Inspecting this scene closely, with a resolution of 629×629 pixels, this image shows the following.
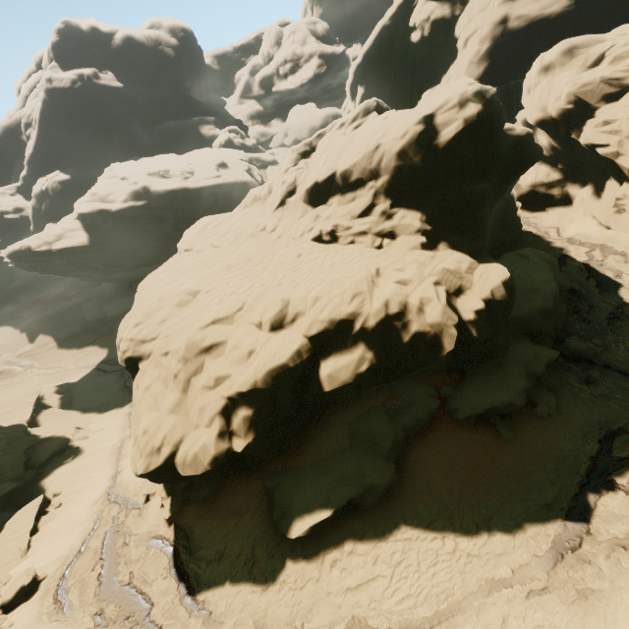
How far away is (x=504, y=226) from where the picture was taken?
21516 mm

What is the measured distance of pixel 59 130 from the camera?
62562 millimetres

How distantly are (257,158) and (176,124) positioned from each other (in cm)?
2528

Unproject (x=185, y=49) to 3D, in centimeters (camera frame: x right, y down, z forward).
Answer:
(-3115, -6385, 7581)

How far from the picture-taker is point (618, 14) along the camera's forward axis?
25.0 meters

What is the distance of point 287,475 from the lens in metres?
12.0

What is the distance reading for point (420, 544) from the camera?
978cm

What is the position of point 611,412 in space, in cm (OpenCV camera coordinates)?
(1088, 358, 1151)

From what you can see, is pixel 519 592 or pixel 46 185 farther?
pixel 46 185

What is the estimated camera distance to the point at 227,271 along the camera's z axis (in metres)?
17.3

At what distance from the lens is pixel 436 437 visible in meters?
11.8

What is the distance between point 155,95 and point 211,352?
83618 millimetres

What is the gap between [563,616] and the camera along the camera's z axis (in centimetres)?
786

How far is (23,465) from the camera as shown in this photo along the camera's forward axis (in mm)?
22703

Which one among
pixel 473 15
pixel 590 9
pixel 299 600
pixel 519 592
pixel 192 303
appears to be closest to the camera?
pixel 519 592

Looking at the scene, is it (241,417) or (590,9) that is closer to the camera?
(241,417)

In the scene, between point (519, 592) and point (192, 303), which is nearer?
point (519, 592)

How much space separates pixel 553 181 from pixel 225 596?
33908mm

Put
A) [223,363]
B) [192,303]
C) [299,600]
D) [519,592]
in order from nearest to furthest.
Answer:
1. [519,592]
2. [299,600]
3. [223,363]
4. [192,303]

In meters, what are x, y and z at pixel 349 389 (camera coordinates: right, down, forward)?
(1.24, 2.66, 11.14)

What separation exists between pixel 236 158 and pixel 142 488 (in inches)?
1900

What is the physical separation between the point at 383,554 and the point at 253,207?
20007 mm

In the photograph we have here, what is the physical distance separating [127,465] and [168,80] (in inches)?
3415
